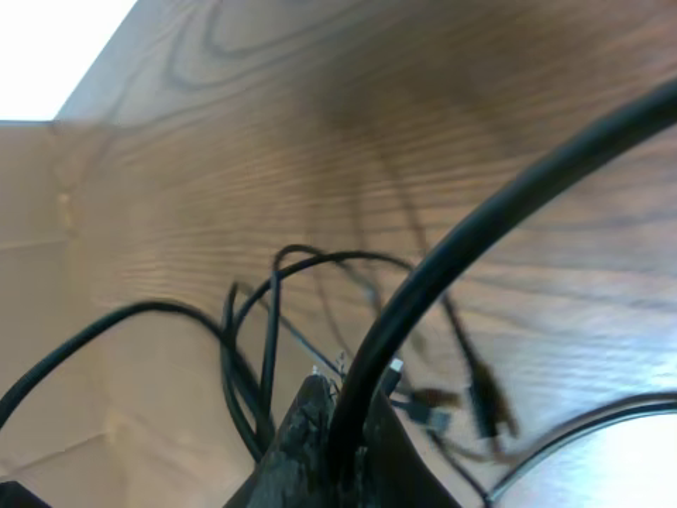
Q: Say the depth of the spot at (264, 416). (in cm) Round it.
A: 44 centimetres
Q: Distance between the spot at (34, 342) and the spot at (660, 347) please
(in cm) Round it.
A: 92 centimetres
Q: Ranking the spot at (236, 299) and the spot at (636, 191) by distance from the camera, which comes out farther?
A: the spot at (236, 299)
Q: distance from camera to the spot at (275, 260), in cm? Round it.
A: 38 centimetres
Q: Estimate the camera's range to the spot at (660, 347). (in cm) Round it.
A: 19 centimetres
Q: how far away is the spot at (34, 342) from the camera in this shot
(in cm) Round it.
A: 81 centimetres
